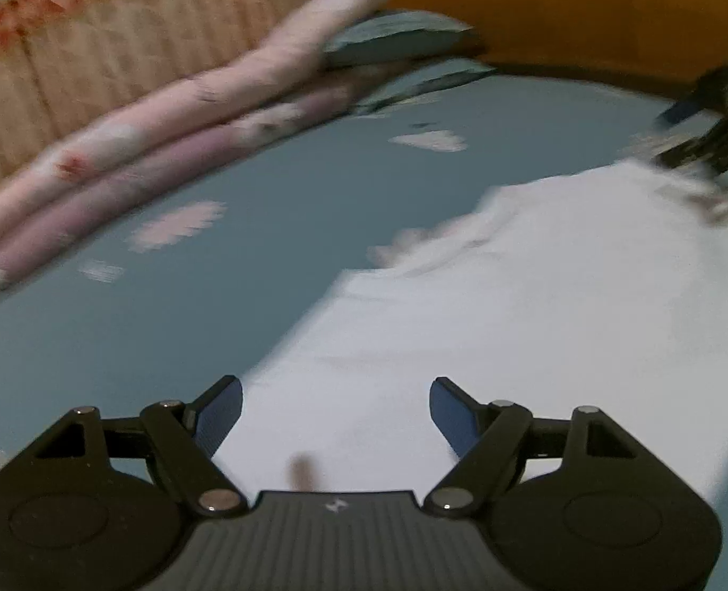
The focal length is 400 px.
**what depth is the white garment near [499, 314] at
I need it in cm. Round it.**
25cm

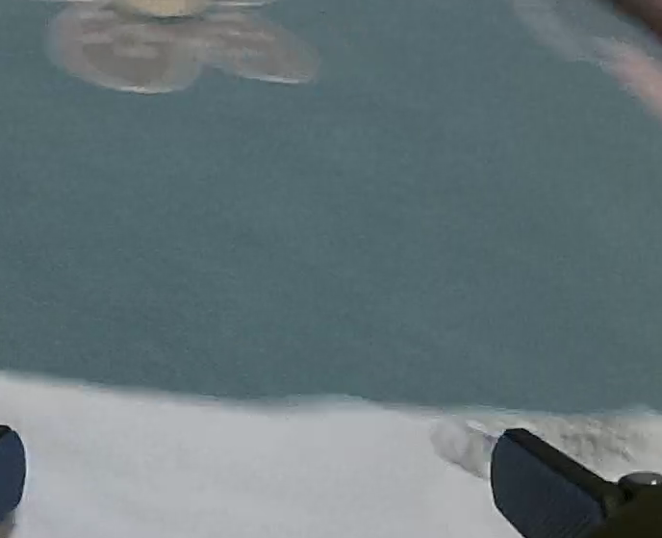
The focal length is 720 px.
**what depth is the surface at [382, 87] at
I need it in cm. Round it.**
32cm

